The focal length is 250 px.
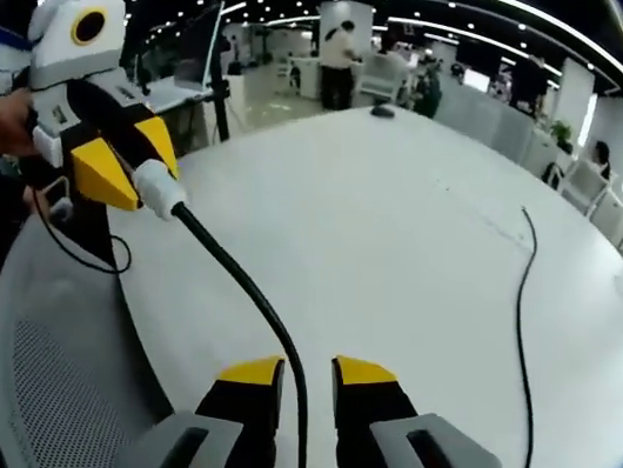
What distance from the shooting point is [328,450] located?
0.520 feet

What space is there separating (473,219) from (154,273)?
56.1 centimetres

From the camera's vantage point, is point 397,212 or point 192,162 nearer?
point 397,212

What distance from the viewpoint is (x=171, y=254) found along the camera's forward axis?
0.318 meters

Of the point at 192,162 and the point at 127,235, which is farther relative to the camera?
the point at 192,162

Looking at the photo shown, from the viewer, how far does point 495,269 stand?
32.7 centimetres

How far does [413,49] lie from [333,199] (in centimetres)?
364.5

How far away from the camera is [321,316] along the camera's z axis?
267 mm

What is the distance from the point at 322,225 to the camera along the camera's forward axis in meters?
0.380

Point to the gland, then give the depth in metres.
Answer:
(159, 192), 0.099 metres

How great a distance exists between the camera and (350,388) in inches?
3.00

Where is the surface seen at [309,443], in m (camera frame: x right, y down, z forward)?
(0.002, 0.186, 0.163)

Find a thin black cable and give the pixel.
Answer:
(246, 287)

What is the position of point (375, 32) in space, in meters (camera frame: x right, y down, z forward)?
(1.390, -4.149, 3.753)

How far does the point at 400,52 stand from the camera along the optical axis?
2660 millimetres

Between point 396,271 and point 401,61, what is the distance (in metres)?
3.017

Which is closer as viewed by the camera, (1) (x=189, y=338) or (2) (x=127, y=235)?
(1) (x=189, y=338)

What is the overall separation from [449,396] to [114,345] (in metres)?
0.382

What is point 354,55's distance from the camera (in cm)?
273.8

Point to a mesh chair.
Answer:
[65,393]
